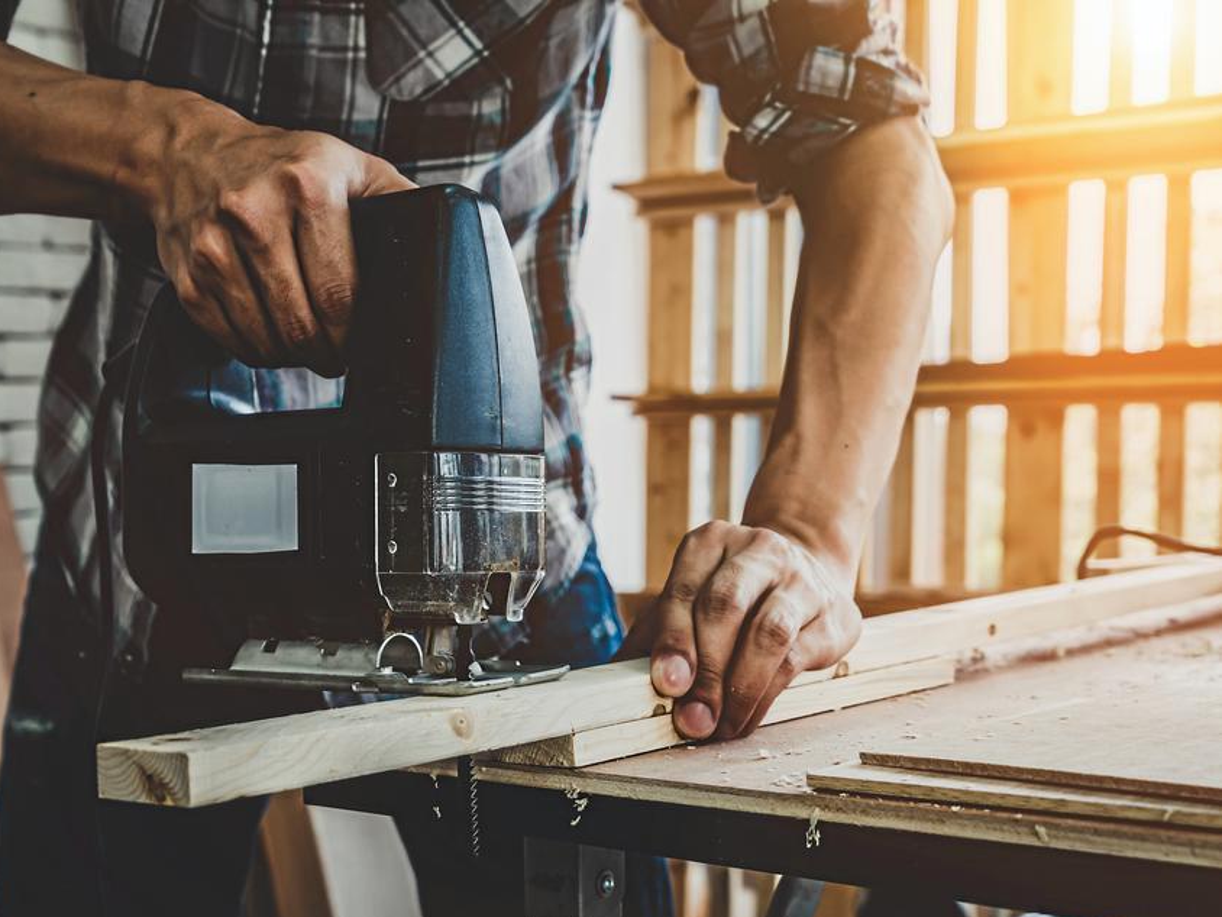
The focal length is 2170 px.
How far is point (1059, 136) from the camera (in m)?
2.739
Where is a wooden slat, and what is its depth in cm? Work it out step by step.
Location: (782, 709)
Edges: (491, 756), (951, 670)
Apparent size = sqrt((951 - 491)^2 + (756 - 670)^2) = 468 px
Physical size ≈ 23.2 cm
Depth = focal length * physical size / apparent size = 2170 * 23.2 / 468 = 107.6 cm
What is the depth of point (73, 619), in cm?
129.0
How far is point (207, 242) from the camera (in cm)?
96.1
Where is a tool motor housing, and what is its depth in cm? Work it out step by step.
Location: (359, 455)
Edges: (146, 594), (524, 316)
Apparent size = sqrt((524 - 146)^2 + (594 - 316)^2) = 469 px
Physical size ≈ 20.7 cm
Depth = focal length * physical size / apparent size = 2170 * 20.7 / 469 = 95.8 cm
